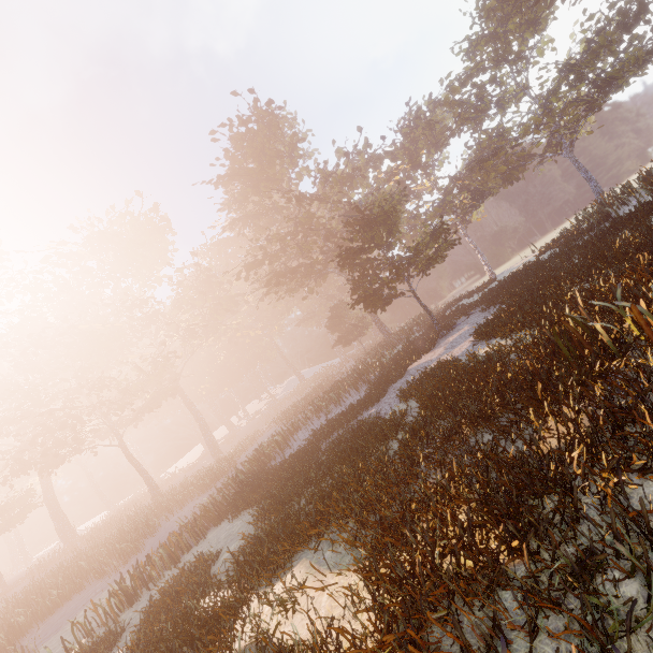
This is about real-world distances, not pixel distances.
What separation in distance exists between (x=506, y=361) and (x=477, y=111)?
31.6 m

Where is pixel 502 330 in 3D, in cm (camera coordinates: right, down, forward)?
(589, 11, 1138)

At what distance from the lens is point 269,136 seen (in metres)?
33.2

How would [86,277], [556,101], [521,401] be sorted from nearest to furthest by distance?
[521,401]
[556,101]
[86,277]

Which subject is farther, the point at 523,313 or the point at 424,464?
the point at 523,313

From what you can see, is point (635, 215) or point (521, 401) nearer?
point (521, 401)

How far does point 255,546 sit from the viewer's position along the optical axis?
8.48m

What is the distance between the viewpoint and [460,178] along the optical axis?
110ft

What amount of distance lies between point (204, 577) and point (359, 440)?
18.7 feet

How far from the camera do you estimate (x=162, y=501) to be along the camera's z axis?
3168 centimetres

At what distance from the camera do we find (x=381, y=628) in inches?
157

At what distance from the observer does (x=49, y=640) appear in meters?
18.0

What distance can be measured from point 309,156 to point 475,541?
39.1 metres

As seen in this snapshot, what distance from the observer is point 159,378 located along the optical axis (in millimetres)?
40373

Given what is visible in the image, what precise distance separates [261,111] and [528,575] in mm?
36477

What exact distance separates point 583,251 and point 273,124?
29515mm

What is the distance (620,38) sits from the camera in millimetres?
23819

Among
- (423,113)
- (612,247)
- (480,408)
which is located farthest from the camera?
(423,113)

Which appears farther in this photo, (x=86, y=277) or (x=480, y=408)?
(x=86, y=277)

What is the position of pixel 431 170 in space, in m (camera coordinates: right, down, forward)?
(11.78, -17.53, 38.06)

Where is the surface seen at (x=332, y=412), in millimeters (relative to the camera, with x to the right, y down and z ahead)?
(411, 5475, 21914)

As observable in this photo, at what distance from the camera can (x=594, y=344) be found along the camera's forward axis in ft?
20.6

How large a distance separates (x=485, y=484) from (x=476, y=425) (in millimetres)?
1934
